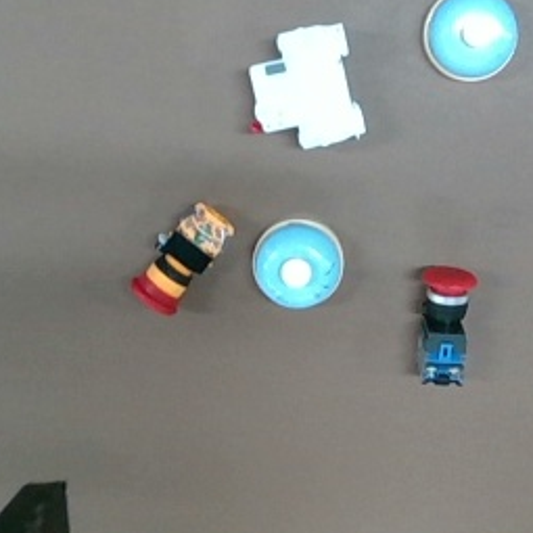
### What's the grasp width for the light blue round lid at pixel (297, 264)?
Maybe 61 millimeters.

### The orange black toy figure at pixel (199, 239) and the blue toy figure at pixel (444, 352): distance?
Approximately 185 millimeters.

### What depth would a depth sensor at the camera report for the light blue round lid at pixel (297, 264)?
It's 541 millimeters away.

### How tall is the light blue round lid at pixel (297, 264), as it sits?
It's 41 millimeters tall.

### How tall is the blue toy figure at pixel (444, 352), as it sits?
Its top is 37 millimeters up.

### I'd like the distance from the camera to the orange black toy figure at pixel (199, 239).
Looks like 550 millimeters.

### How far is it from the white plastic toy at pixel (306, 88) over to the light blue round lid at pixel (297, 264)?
The distance is about 116 millimeters.

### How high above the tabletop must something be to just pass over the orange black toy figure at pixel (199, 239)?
Its top is 32 millimeters up.

